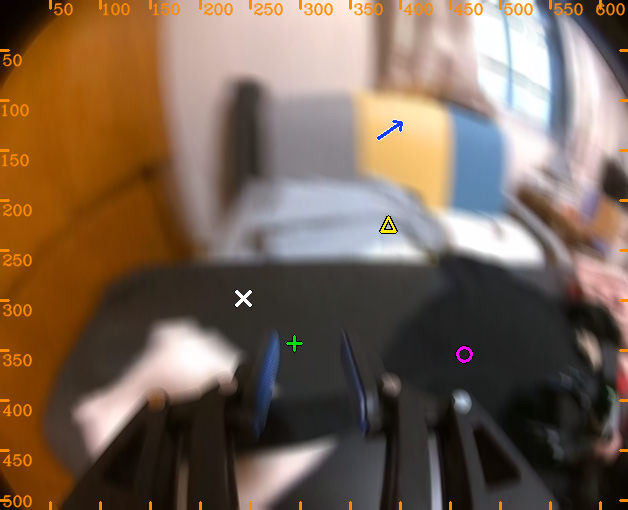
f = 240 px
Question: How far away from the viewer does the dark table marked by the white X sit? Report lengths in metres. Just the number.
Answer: 0.436

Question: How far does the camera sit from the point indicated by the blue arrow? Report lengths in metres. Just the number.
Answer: 0.820

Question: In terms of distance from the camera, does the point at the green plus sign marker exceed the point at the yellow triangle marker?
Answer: nope

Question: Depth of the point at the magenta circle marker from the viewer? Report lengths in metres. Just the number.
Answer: 0.312

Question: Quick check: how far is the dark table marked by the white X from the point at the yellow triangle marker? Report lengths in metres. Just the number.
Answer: 0.513

